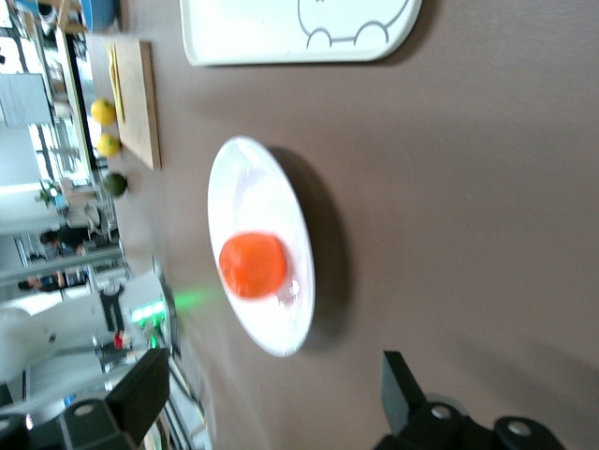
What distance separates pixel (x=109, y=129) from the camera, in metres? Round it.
1.14 m.
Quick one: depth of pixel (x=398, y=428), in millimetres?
120 mm.
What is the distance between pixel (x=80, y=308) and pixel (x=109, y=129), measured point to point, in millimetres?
586 mm.
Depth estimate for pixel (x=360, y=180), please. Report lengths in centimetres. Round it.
28 cm.
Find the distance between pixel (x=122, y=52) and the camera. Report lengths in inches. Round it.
31 in.
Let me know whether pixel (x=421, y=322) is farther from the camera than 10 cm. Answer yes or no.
Yes.
